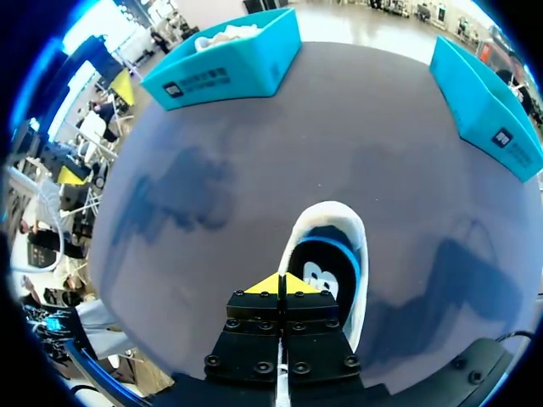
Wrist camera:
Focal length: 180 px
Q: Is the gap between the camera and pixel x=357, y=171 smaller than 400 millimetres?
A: Yes
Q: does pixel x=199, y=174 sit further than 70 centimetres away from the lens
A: No
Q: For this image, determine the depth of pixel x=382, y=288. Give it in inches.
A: 7 inches
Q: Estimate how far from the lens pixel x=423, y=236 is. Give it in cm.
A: 19 centimetres
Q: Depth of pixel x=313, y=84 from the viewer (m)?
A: 0.30 metres
